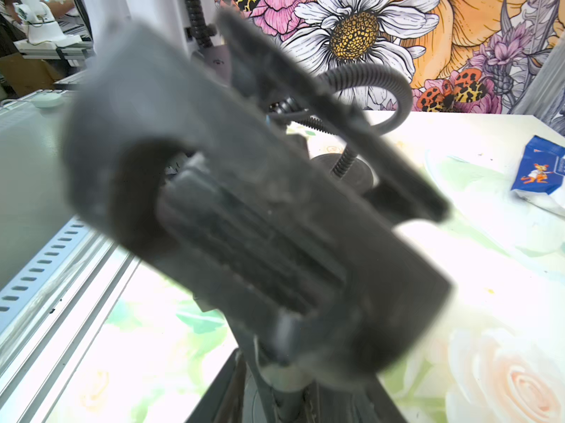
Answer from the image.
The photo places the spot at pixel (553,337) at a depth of 0.210 metres.
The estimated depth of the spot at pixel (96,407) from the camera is 0.193 metres.
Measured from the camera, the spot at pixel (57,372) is 0.214 metres away.
